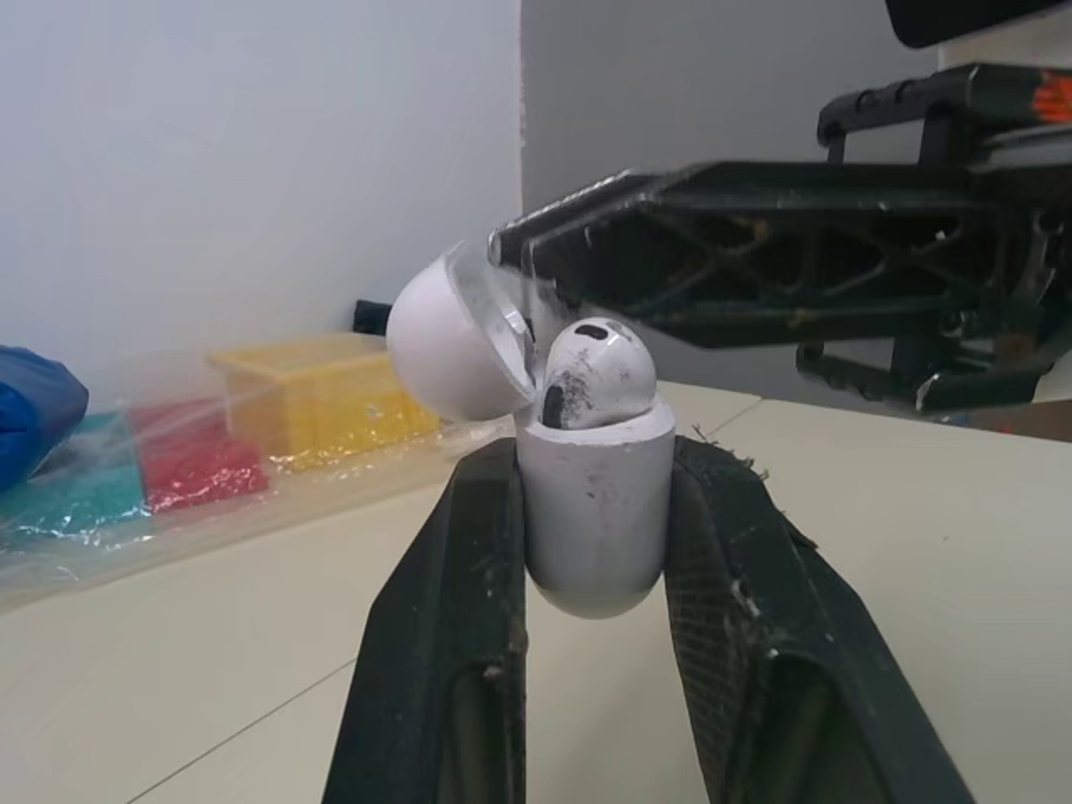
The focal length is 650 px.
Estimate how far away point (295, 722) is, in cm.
22.8
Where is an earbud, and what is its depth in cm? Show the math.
Position in the image: (600, 367)
Opposite edges: (546, 373), (655, 373)
Size in the image = 655 - 546 = 109 px
Real size ≈ 1.3 cm
Distance = focal length · real size / size in the image = 650 · 1.3 / 109 = 7.8 cm
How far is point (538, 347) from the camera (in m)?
0.082
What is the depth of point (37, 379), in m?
0.426
